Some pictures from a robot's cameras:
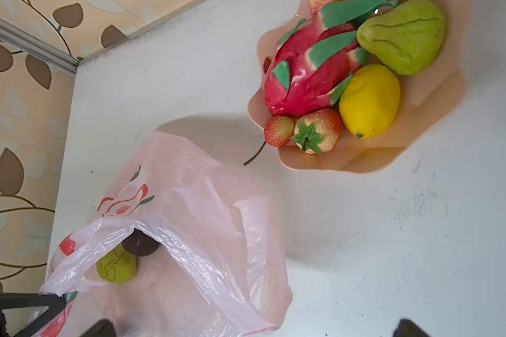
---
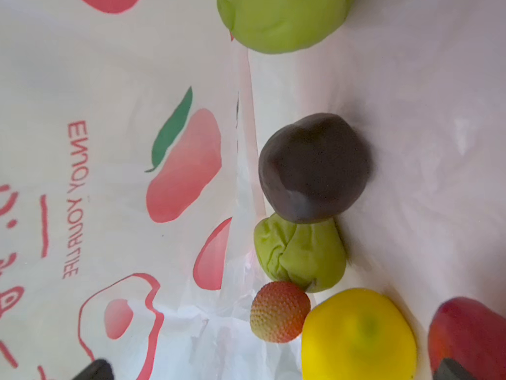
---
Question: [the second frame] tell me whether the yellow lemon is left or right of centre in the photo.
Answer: right

